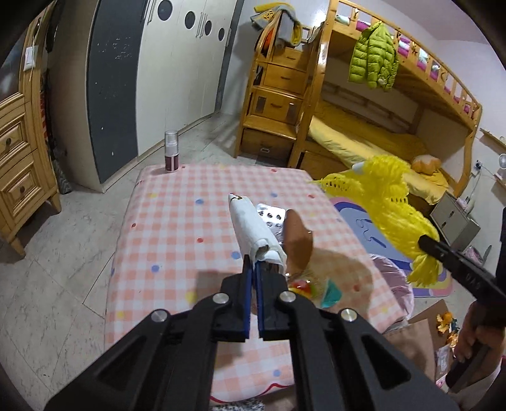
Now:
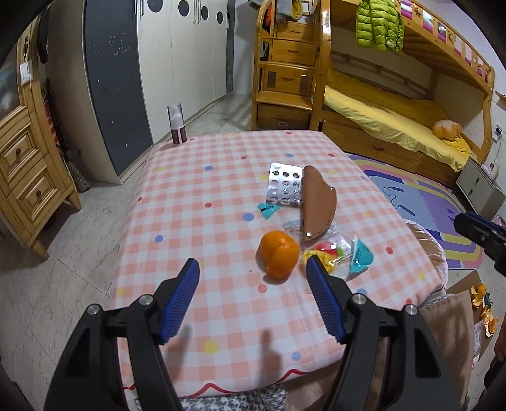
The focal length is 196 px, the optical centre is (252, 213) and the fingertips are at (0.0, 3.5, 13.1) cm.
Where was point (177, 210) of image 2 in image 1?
[171, 242]
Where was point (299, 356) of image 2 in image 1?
[279, 373]
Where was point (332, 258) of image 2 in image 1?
[306, 295]
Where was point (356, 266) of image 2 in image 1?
[326, 302]
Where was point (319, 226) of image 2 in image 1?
[296, 267]
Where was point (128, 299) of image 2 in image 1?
[128, 322]
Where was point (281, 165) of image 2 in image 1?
[267, 207]
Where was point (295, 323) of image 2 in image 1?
[275, 346]
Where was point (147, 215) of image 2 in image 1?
[142, 243]
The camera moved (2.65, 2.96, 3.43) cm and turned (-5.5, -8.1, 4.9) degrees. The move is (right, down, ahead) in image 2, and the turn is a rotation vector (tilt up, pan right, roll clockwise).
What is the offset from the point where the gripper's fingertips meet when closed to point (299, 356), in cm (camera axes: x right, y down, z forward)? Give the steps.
Same point in image 1: (279, 373)
Lens distortion: too large to triangulate
Depth ≈ 14.0 cm
Right of the camera ≈ 4.3 cm
Down from the camera ≈ 13.1 cm
From the fingertips = (right, down, depth) - fingertips = (4.3, 13.1, 14.0) - (0.0, 3.5, 13.1) = (4.3, 9.6, 0.9) cm
Is that point where the fingertips would close? no
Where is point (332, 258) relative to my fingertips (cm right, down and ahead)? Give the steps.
Same point in image 1: (306, 295)
Lens distortion: too large to triangulate
Depth ≈ 21.4 cm
Right of the camera ≈ 9.5 cm
Down from the camera ≈ 5.2 cm
From the fingertips = (right, down, depth) - fingertips = (9.5, 5.2, 21.4) - (0.0, 3.5, 13.1) = (9.5, 1.7, 8.3) cm
Is that point where the fingertips would close? no
